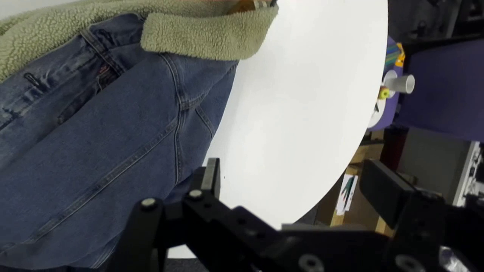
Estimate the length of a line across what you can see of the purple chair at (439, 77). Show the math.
Real size ≈ 41.5 cm
Edges: (439, 47), (439, 132)
Size in pixels = 132 - 47 = 85 px
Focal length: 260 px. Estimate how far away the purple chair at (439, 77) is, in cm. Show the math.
Depth = focal length × real size / size in pixels = 260 × 41.5 / 85 = 126.9 cm
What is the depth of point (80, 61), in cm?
41.8
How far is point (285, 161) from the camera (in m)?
0.770
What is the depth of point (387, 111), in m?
1.339
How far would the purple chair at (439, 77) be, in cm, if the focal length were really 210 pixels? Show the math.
Depth = focal length × real size / size in pixels = 210 × 41.5 / 85 = 102.5 cm
